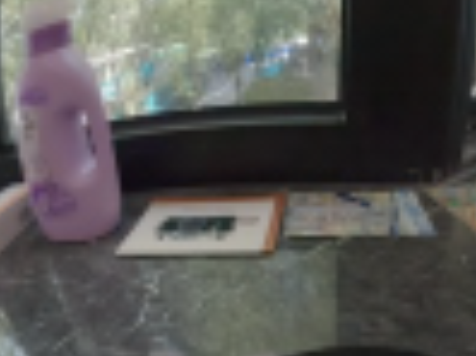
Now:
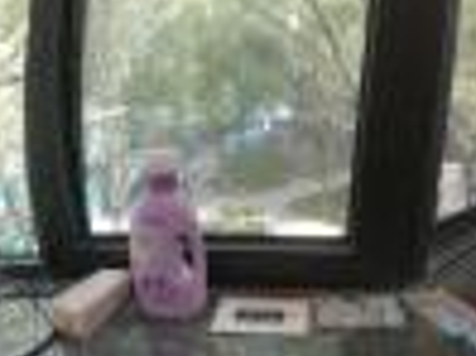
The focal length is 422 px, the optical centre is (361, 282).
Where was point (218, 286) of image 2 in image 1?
[149, 189]
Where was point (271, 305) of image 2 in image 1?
[220, 210]
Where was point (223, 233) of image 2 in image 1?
[154, 112]
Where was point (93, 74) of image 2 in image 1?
out of view
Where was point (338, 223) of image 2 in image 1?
[327, 86]
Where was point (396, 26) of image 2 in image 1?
out of view
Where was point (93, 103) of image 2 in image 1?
out of view
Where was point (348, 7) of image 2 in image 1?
out of view
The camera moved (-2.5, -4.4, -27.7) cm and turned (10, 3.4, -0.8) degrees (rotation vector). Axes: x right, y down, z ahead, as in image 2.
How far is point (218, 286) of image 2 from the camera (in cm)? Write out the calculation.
Same point in image 1: (149, 189)
Lens distortion: too large to triangulate
Depth by eye ≈ 75.4 cm
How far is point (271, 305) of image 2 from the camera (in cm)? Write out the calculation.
Same point in image 1: (220, 210)
Lens distortion: too large to triangulate
Depth by eye ≈ 71.0 cm
